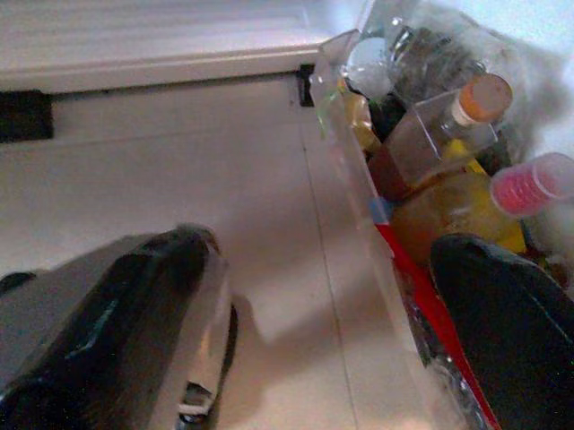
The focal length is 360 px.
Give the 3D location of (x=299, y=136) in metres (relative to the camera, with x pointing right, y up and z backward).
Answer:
(0.019, 0.128, -0.608)

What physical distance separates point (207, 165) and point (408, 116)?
34.3 cm

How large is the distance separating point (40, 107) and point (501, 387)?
26.79 inches

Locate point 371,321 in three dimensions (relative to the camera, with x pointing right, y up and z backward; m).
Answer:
(0.129, -0.167, -0.558)

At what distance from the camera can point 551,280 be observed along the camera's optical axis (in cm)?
6.9

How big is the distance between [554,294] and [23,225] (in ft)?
2.163

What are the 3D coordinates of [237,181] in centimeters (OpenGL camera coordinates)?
(-8.2, 5.1, -58.7)

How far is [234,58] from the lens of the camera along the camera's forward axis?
0.588 metres

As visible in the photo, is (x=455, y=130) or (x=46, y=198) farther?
(x=46, y=198)

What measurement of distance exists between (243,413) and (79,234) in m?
0.361

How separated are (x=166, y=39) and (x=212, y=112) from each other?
0.418 feet

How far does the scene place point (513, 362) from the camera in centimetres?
7.1

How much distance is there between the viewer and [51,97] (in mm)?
578

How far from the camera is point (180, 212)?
0.569 m

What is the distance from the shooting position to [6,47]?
0.521m

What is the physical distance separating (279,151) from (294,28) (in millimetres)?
197

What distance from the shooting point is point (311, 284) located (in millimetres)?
566

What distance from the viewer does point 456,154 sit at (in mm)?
324

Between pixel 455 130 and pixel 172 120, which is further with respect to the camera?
pixel 172 120

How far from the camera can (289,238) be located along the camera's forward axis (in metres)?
0.580
